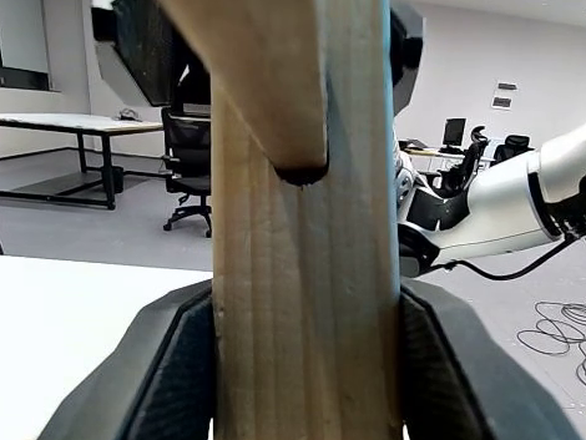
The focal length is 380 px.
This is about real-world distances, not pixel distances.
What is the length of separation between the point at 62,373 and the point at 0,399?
0.182 ft

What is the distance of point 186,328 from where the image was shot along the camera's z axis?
0.233 feet

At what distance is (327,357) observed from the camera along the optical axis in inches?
3.06

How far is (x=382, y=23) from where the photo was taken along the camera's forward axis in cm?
8.8

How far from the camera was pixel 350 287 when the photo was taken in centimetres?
7.9

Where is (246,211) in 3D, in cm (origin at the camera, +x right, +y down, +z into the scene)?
(-1.0, -0.2, 8.3)

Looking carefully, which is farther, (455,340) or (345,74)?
(345,74)

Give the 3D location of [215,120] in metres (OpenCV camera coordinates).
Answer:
(-0.017, -0.022, 0.087)

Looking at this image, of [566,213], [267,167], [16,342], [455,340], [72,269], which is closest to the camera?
[455,340]

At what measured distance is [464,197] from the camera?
341 millimetres

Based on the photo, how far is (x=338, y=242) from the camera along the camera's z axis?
8.1 centimetres

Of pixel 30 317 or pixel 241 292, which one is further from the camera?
pixel 30 317

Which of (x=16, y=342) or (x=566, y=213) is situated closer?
(x=566, y=213)

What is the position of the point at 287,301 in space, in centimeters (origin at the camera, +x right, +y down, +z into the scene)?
(-0.1, 1.7, 8.0)

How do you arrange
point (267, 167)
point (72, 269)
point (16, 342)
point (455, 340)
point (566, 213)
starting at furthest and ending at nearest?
point (72, 269) → point (16, 342) → point (566, 213) → point (267, 167) → point (455, 340)

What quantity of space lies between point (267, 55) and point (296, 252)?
41 millimetres

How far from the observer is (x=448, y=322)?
67mm

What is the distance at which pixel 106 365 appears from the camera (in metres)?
0.06

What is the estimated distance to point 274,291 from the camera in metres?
0.08

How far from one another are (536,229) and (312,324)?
0.30 meters
